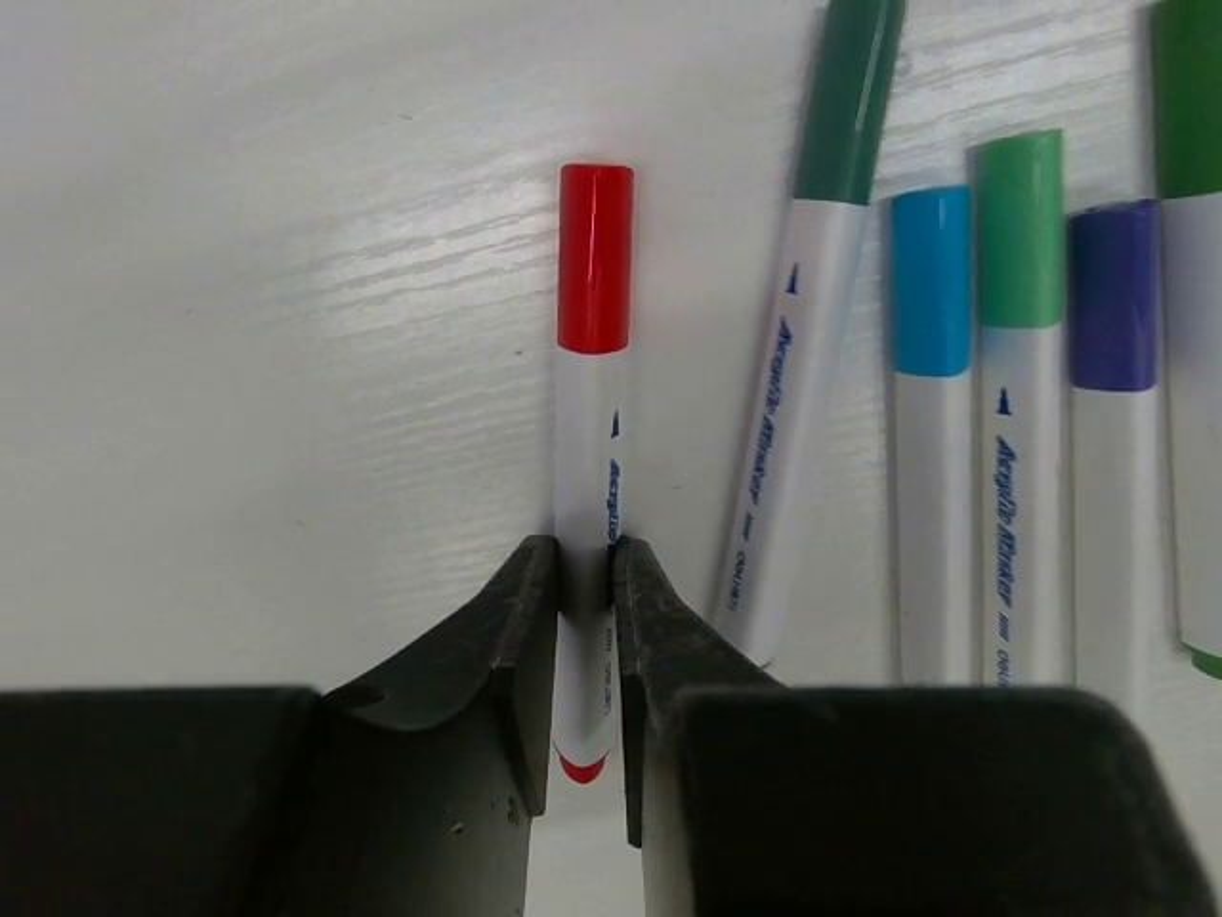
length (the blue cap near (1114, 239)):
3.0 cm
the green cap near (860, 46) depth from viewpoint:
11.4 cm
